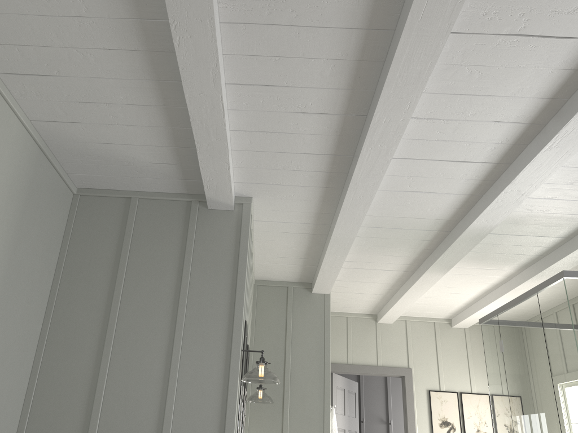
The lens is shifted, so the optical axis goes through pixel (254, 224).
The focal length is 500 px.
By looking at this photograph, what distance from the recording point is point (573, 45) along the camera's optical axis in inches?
76.1

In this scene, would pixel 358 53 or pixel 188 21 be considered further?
pixel 358 53

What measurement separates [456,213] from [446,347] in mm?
2874

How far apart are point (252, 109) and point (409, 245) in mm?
1998

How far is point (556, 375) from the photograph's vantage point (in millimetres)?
2970

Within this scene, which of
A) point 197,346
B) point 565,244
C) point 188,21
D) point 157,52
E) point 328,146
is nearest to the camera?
point 188,21

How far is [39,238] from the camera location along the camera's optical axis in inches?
112

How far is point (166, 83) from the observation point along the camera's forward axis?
229 cm

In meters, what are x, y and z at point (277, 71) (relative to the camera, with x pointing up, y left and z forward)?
(0.66, -0.10, 2.17)

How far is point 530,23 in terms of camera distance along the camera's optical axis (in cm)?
185

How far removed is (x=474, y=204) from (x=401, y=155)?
802 millimetres

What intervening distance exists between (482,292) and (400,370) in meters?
1.33

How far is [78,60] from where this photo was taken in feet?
7.17

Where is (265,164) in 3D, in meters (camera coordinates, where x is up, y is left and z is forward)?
(0.35, -0.07, 2.88)

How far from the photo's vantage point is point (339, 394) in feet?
18.5

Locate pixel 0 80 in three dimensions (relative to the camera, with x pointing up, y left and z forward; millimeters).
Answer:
(672, 1185, 2337)

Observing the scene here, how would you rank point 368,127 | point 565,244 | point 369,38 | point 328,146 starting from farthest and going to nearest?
point 565,244 → point 328,146 → point 368,127 → point 369,38

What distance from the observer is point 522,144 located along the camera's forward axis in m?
2.55

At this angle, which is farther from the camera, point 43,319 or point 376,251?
point 376,251

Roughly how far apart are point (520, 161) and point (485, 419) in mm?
3757

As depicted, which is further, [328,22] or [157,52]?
[157,52]

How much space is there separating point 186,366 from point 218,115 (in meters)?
1.43

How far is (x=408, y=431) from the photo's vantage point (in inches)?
207
